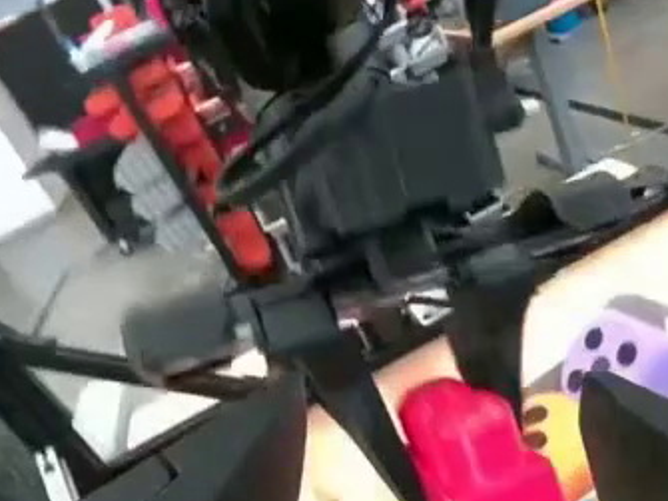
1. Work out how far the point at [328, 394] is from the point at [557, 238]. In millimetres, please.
About 103 millimetres
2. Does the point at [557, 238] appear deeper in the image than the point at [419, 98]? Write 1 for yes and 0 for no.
1
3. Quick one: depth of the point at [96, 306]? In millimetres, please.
About 3689 millimetres
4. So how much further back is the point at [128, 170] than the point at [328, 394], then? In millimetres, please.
About 2478 millimetres
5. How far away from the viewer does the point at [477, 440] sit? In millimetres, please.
About 186 millimetres
